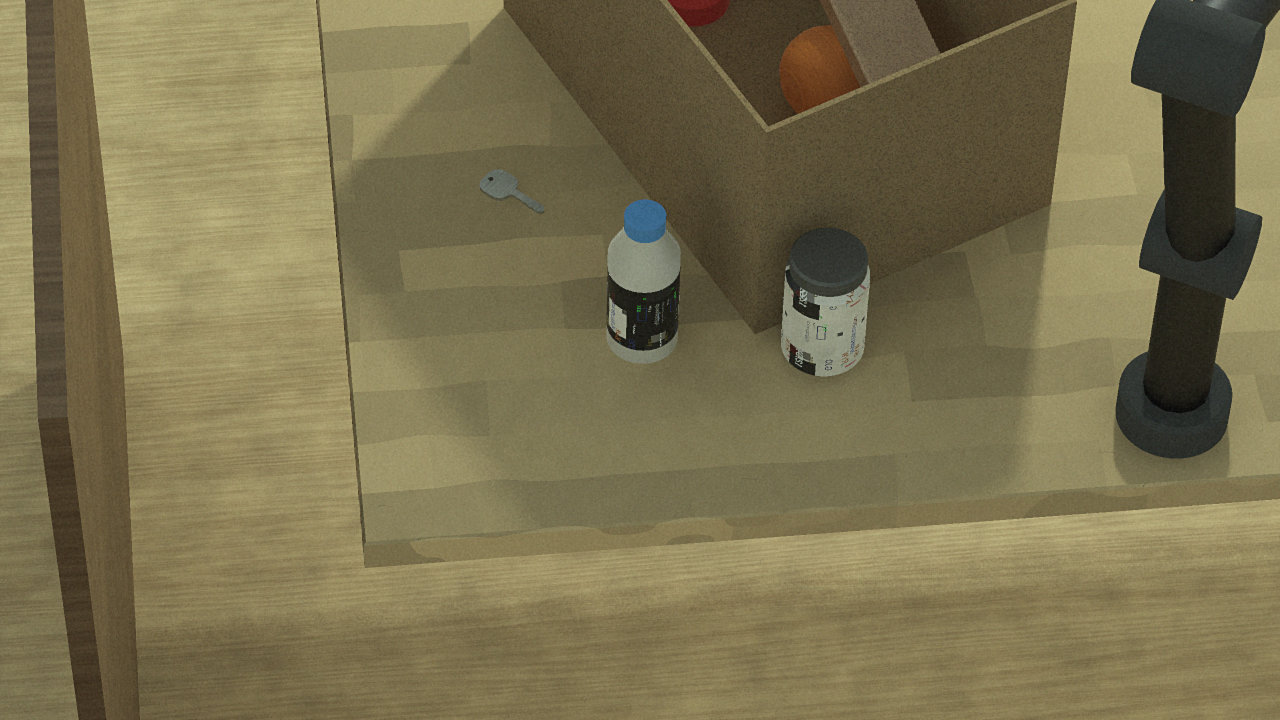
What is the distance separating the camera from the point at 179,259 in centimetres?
442.1

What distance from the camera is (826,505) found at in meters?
3.276

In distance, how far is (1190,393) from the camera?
3275 mm

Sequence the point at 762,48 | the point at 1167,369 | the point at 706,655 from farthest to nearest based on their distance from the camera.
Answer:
the point at 706,655
the point at 762,48
the point at 1167,369

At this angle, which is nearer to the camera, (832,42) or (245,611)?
(832,42)

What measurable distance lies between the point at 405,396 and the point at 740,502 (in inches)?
10.20

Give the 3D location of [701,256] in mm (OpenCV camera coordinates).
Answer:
(46, -77, 3411)

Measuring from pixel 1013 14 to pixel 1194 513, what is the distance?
0.979 meters

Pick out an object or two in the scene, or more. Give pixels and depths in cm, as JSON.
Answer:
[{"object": "key", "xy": [506, 189], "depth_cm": 345.8}]

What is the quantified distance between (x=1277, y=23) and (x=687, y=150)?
0.529 metres

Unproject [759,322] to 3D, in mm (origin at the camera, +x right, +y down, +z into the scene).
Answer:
(87, -27, 3368)

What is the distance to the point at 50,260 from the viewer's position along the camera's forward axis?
317.5 centimetres

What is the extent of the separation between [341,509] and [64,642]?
28.7 centimetres

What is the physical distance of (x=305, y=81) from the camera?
457.2 centimetres

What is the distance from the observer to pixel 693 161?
3350 millimetres

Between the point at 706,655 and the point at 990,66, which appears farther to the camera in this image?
the point at 706,655

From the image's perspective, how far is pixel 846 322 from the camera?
330.2 centimetres

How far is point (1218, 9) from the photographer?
9.516 ft
